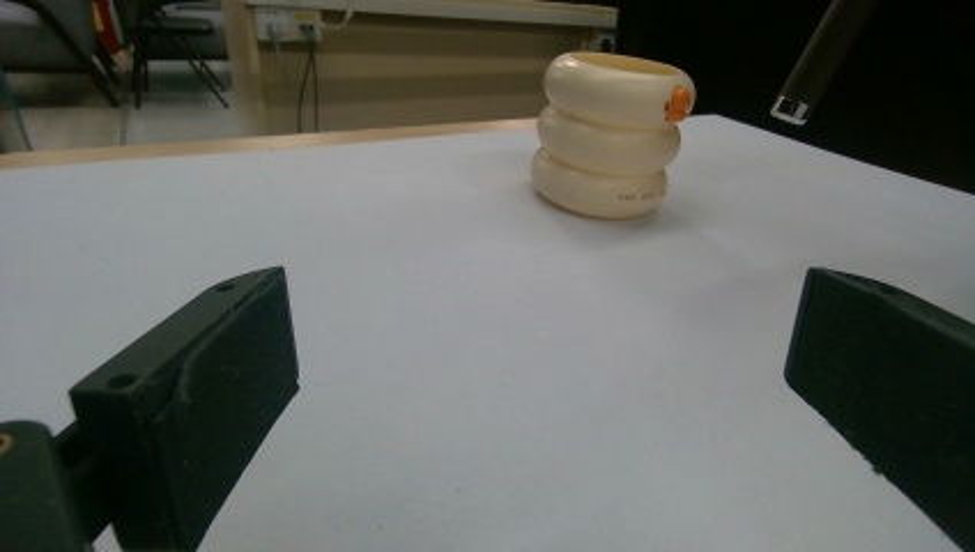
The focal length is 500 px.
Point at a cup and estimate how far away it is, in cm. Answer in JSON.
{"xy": [610, 139], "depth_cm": 32.5}
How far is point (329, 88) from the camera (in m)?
1.493
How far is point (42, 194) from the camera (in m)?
0.300
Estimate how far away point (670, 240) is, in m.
0.341
